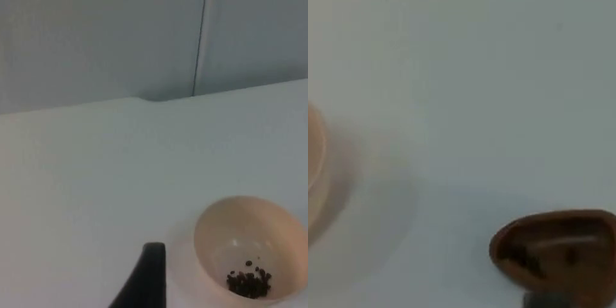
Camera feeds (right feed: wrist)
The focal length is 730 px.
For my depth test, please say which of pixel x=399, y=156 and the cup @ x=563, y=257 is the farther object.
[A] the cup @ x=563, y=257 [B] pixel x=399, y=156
[B] pixel x=399, y=156
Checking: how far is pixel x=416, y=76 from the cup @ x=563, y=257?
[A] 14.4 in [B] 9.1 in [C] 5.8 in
[B] 9.1 in
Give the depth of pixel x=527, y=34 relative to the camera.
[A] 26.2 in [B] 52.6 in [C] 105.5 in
[A] 26.2 in
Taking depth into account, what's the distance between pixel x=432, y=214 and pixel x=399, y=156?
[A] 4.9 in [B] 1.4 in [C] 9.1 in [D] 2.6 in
[D] 2.6 in
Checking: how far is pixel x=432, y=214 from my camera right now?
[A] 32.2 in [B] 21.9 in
[B] 21.9 in
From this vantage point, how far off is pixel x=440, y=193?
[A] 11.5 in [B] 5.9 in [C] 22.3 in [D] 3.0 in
[C] 22.3 in
